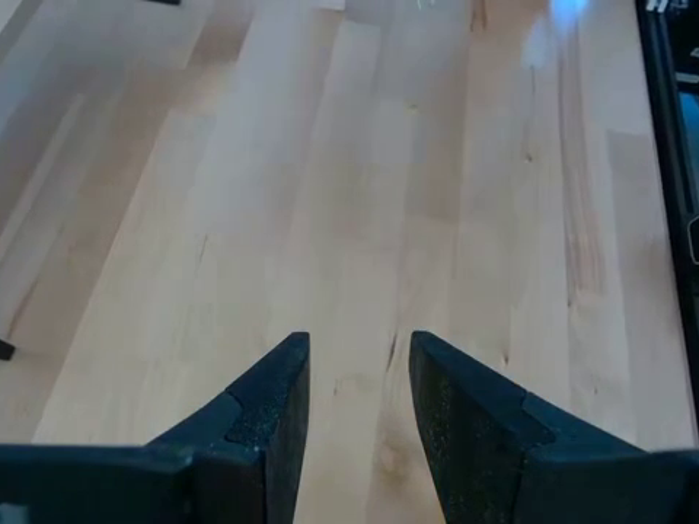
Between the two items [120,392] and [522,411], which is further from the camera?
[120,392]

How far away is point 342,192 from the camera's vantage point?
1.397 ft

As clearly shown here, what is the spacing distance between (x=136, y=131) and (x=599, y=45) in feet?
1.67

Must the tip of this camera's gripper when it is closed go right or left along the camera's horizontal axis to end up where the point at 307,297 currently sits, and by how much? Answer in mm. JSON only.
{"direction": "left", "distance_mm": 36}

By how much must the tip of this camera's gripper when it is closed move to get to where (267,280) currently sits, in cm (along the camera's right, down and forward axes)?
(-7.0, -0.5, 27.2)

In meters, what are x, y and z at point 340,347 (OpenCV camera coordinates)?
(-0.008, 0.066, 0.366)

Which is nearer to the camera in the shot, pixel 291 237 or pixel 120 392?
pixel 120 392

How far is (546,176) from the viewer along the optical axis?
1.507ft

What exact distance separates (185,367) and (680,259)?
1.408 ft

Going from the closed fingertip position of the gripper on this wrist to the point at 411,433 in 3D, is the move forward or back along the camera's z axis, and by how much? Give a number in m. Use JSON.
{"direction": "forward", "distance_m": 0.235}

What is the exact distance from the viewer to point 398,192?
17.02 inches

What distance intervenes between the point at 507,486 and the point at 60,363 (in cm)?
36.3

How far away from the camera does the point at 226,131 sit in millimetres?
442

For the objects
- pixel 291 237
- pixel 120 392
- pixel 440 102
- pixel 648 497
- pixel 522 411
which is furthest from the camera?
pixel 440 102

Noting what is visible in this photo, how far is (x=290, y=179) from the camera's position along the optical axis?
426 millimetres

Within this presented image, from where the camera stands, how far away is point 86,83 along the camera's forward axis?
448 millimetres

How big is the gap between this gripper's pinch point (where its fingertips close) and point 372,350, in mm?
263

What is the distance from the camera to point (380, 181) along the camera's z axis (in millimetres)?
436

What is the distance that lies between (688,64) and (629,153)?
40.3 centimetres

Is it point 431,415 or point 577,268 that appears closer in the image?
point 431,415

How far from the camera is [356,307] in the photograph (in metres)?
0.38

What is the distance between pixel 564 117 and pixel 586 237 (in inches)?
5.51

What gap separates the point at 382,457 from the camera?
0.34 m

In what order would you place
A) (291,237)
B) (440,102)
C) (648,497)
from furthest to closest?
(440,102) > (291,237) > (648,497)

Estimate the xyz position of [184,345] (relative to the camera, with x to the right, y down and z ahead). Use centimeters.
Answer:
(-12.7, 6.4, 35.2)

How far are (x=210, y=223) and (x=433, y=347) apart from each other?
33.5 centimetres

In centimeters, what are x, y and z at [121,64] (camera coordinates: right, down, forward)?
(-23.3, -20.1, 46.3)
